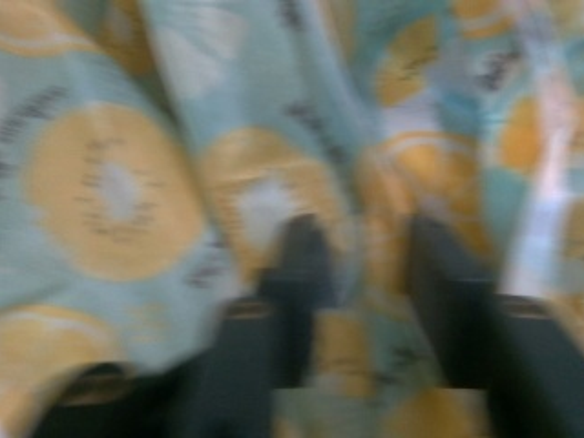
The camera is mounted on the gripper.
The estimated distance from the fabric at (104, 192) to the spot at (349, 88) is 3.2 in.
Seen from the camera, the fabric at (104, 192) lies at a depth of 4.9 in.
From the lens, the spot at (83, 137) is about 4.9 in away.
From the spot at (305, 420) to the spot at (0, 331) it is 3.6 in.
The scene depth at the spot at (345, 24) is 4.7 in.
The scene depth at the spot at (577, 316) is 3.8 in.
The real-world distance between the spot at (83, 137) and the spot at (345, 24) is approximately 3.4 in.
